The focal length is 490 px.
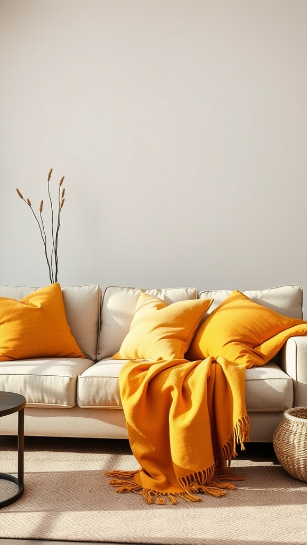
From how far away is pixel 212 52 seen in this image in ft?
12.9

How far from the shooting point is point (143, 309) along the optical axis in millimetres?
3104

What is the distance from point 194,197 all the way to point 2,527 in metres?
2.77

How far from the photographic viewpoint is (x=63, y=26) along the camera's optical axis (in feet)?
13.4

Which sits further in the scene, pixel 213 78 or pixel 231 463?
pixel 213 78

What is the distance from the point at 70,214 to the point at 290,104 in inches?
78.1

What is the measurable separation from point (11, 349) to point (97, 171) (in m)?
1.75

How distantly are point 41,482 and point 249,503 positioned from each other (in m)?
0.96

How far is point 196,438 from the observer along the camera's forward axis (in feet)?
7.35

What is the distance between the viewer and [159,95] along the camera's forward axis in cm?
398

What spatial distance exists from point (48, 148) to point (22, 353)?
1912 mm

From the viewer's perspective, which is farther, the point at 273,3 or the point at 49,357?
the point at 273,3

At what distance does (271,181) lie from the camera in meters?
3.89

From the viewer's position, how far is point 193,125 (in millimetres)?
3957

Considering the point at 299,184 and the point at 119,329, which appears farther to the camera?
the point at 299,184

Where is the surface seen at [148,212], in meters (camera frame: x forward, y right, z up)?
(3.98, -0.04, 0.50)

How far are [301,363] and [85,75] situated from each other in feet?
9.70

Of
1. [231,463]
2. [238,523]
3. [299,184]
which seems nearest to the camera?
[238,523]

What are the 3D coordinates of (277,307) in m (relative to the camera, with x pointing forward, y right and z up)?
(3.08, 0.79, -0.22)

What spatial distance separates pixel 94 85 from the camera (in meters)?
4.06

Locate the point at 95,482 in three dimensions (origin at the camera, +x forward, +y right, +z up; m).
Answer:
(2.28, -0.27, -0.99)

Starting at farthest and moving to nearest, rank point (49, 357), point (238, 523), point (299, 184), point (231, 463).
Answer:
point (299, 184), point (49, 357), point (231, 463), point (238, 523)

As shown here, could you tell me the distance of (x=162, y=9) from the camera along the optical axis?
3.99 m
